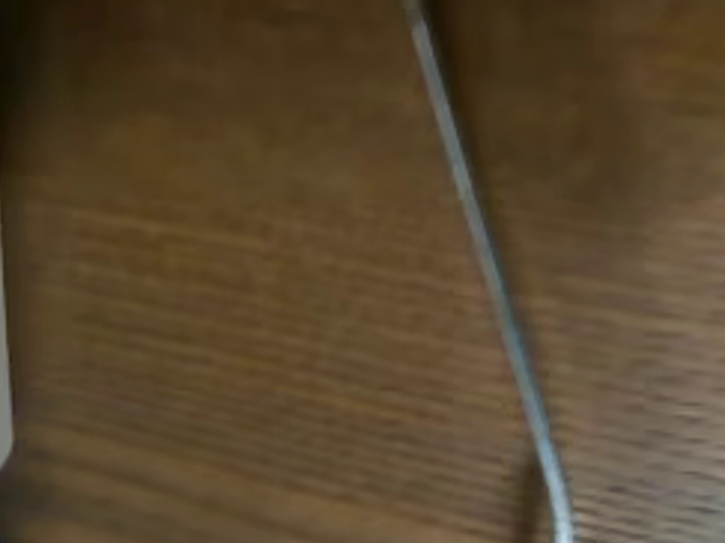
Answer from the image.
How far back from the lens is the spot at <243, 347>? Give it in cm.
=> About 15.7 centimetres.
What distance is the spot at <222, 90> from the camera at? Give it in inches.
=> About 5.8 inches from the camera.
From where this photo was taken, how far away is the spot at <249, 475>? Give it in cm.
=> 16.3 centimetres from the camera.
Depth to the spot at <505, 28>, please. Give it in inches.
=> 5.3 inches or so.
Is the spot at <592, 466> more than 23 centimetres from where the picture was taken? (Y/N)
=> N
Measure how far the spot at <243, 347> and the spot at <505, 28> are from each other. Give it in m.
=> About 0.064 metres apart.
